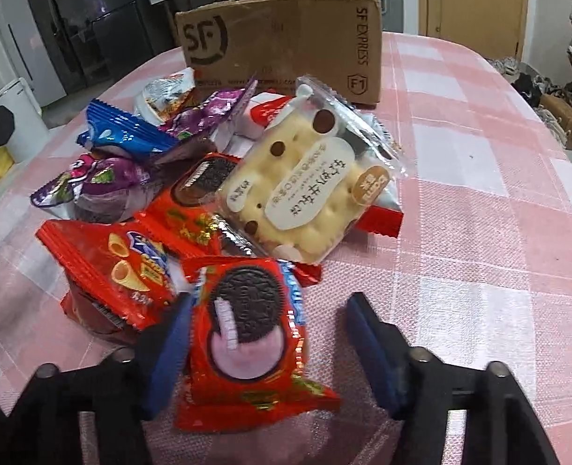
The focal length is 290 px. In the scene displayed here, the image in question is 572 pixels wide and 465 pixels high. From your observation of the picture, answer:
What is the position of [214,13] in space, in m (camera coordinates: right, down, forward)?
(-0.070, -0.224, 0.226)

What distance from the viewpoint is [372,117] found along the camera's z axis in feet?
0.58

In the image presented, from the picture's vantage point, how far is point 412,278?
0.15 metres

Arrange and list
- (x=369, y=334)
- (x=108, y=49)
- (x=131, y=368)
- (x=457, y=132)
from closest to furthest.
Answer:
(x=131, y=368) < (x=369, y=334) < (x=457, y=132) < (x=108, y=49)

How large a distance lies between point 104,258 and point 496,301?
0.21m

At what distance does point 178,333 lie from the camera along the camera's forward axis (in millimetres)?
94

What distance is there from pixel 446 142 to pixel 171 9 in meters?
2.48

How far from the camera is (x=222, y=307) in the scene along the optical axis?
112mm

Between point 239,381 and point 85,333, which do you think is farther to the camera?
point 85,333

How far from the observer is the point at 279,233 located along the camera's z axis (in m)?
0.14

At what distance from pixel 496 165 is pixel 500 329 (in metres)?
0.15

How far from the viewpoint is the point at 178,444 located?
0.349ft

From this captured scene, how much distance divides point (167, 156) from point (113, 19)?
269.4 centimetres

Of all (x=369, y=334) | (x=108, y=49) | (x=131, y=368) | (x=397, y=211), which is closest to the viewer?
(x=131, y=368)

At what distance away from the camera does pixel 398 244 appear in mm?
167

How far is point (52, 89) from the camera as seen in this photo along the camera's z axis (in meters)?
2.27

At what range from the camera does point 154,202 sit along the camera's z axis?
171 mm

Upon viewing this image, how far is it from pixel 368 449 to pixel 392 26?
221.3 centimetres

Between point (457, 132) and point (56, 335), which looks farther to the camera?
point (457, 132)

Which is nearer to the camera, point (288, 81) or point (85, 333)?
point (85, 333)

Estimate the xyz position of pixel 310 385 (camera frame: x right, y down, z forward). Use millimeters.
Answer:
(10, 61, 104)

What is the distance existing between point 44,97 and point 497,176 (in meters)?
4.14

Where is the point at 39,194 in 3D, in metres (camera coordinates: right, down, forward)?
(-0.178, -0.027, 0.151)
